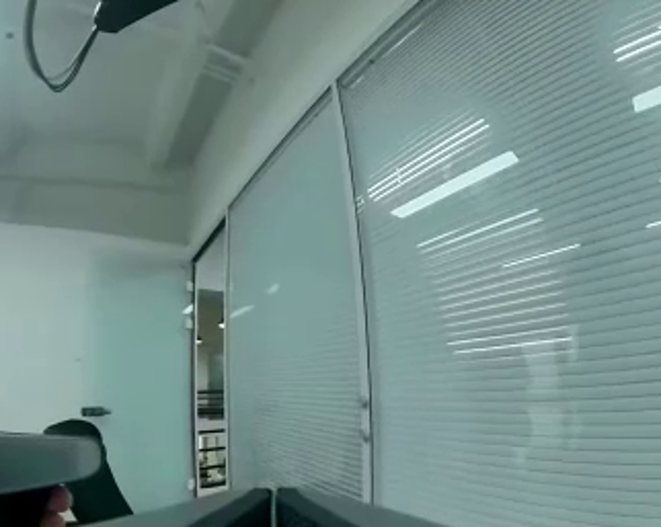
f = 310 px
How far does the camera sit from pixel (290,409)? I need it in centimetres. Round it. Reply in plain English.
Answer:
Looking through the camera, pixel (290,409) is about 110cm away.
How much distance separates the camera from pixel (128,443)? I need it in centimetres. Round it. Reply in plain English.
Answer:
The camera is separated from pixel (128,443) by 175cm.
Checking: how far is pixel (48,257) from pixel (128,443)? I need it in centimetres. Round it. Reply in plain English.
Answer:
Straight-line distance, pixel (48,257) to pixel (128,443): 164cm.
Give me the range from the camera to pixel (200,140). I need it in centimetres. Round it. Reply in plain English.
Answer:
Pixel (200,140) has a depth from the camera of 285cm.
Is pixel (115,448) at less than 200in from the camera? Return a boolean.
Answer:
true
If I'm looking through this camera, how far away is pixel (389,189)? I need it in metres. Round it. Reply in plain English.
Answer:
Relative to the camera, pixel (389,189) sits at a depth of 0.95m.
